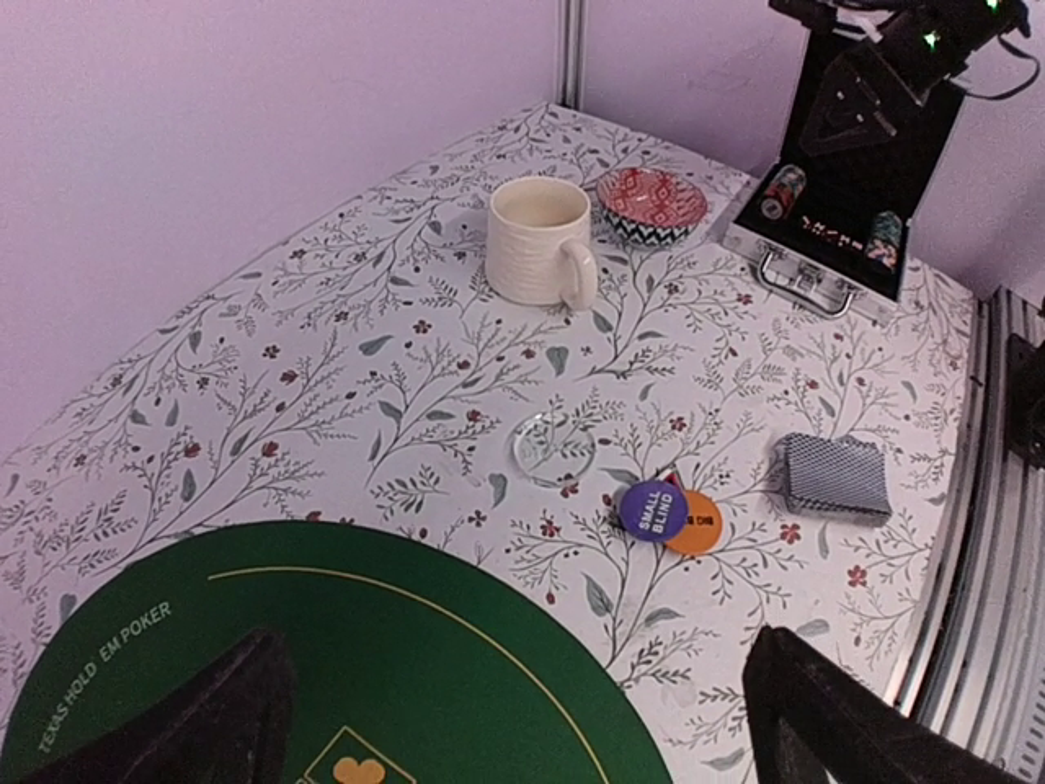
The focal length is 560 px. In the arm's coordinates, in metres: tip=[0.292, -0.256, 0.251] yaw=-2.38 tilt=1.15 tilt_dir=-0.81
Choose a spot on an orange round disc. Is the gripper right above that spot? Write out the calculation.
Orange round disc: at (702, 531)
Where the gripper would land: (516, 742)
Error right in the picture ≈ 0.125 m
Error up in the picture ≈ 0.131 m
Picture right, in the arm's axes = (cos(yaw), sin(yaw)) = (cos(-2.38), sin(-2.38)) = (-0.724, -0.690)
Picture up, in the arm's axes = (-sin(yaw), cos(yaw)) = (0.690, -0.724)
Move = error right · picture right + error up · picture up = 0.125 · (-0.724, -0.690) + 0.131 · (0.690, -0.724) = (0.000, -0.181) m
Target = tip + move = (0.292, -0.256) + (0.000, -0.181) = (0.292, -0.437) m
Length of the move = √(0.000² + (-0.181)²) = 0.181 m
Lined up (within 0.02 m)? 0.181 ≥ 0.02, so no
